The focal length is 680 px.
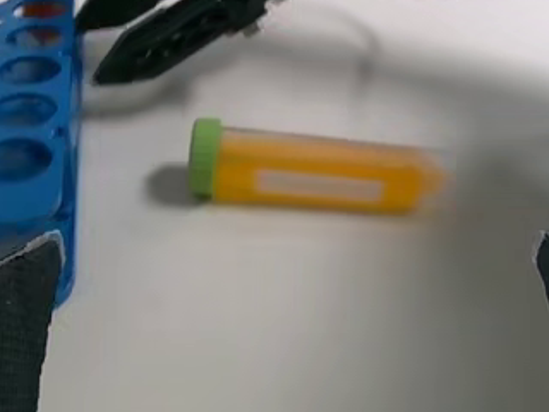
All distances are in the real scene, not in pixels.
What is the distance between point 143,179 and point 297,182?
2.76 inches

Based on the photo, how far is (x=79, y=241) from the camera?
0.877 feet

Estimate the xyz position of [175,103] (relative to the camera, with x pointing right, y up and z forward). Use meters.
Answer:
(-0.052, 0.054, 0.351)

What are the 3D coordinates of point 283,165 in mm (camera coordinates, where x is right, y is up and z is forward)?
(4, 18, 294)

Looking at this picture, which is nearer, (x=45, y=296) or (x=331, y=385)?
(x=45, y=296)

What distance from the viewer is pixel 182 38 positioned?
1.125 feet

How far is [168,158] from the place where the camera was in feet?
1.031

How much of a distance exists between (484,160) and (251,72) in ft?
0.453

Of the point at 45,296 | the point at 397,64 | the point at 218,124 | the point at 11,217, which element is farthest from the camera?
the point at 397,64

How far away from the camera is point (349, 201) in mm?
300

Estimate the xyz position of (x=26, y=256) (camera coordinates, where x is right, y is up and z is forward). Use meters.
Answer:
(-0.033, -0.007, 0.087)

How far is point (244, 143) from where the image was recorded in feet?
0.964

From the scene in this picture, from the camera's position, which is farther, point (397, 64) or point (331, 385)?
point (397, 64)

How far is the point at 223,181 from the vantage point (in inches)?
11.49

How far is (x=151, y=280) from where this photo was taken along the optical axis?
0.254 metres

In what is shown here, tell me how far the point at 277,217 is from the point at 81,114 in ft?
0.407

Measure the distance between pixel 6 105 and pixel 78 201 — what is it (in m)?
0.050

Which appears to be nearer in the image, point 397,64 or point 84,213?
point 84,213

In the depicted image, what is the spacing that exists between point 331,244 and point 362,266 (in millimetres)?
17

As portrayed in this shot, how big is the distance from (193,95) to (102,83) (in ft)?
0.162

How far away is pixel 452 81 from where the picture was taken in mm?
405

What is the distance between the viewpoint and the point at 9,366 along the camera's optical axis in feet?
0.262

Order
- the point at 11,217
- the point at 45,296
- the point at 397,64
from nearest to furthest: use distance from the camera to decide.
the point at 45,296, the point at 11,217, the point at 397,64
